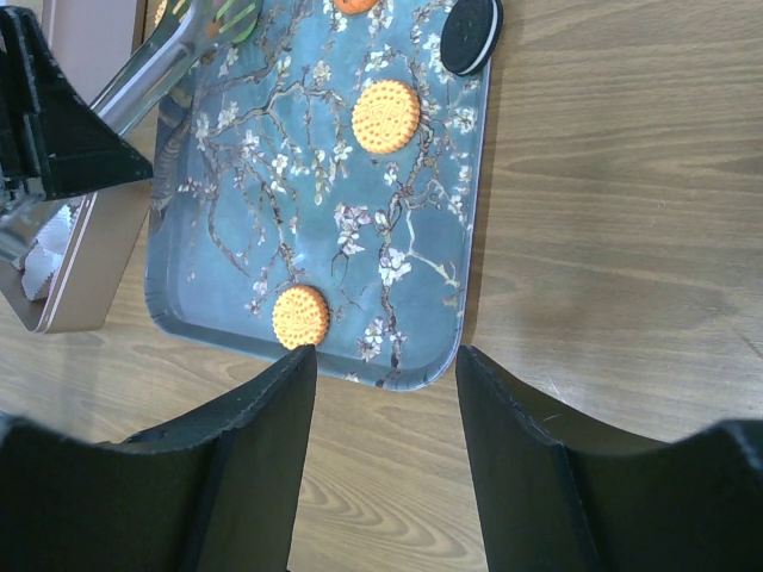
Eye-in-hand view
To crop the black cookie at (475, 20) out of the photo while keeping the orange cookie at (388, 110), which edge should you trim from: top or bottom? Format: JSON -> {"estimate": "top"}
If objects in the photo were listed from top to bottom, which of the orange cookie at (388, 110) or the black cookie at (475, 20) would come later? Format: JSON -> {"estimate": "the orange cookie"}
